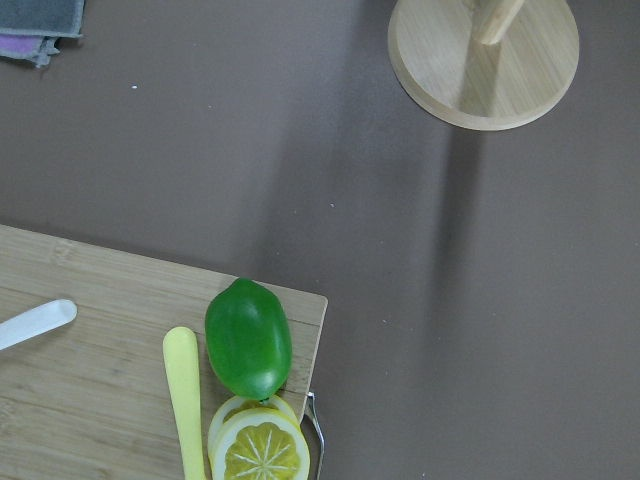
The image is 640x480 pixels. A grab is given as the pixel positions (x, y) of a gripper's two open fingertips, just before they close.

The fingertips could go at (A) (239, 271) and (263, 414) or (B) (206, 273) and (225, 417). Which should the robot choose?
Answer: A

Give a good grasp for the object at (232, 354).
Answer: [[197, 352], [307, 327]]

